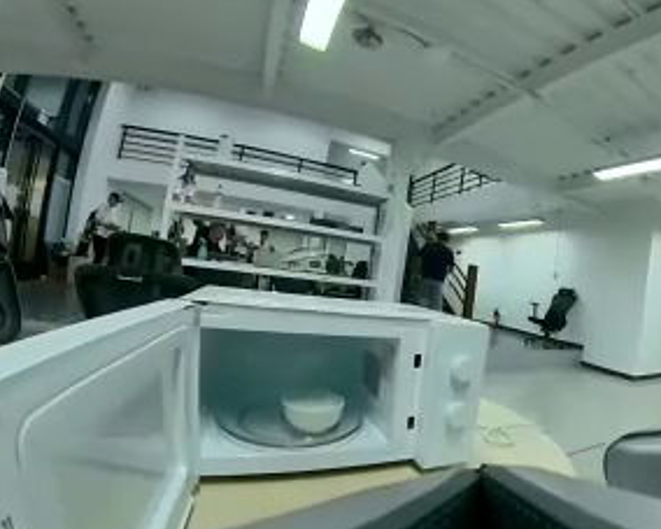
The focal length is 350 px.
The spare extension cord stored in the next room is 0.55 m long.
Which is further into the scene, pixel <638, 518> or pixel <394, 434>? pixel <394, 434>
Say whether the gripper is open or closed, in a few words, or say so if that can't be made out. Can't be made out
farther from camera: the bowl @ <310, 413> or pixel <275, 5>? pixel <275, 5>
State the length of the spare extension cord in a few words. 0.55 m
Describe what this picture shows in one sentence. A white microwave with its door open and a white bowl inside stands in a large white room with shelves, chairs and a few people in the background.
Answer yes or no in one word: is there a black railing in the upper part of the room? Yes
